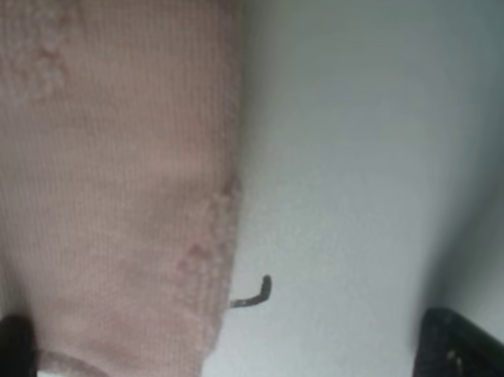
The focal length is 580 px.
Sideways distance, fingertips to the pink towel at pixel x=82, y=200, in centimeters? 2.6 cm left
